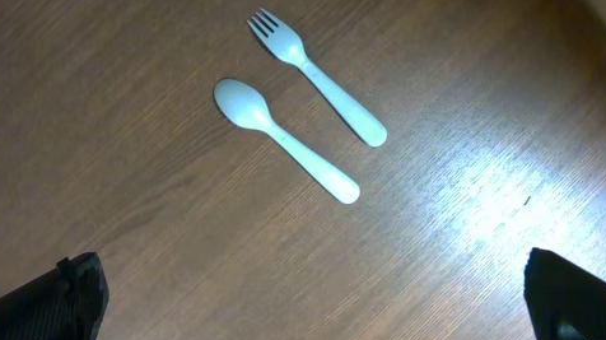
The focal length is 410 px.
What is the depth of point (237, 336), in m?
0.382
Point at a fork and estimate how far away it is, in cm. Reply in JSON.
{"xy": [275, 35], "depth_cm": 35.1}
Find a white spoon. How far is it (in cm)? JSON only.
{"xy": [241, 102], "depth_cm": 35.3}
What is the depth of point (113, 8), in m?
0.342
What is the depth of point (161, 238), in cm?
36.5
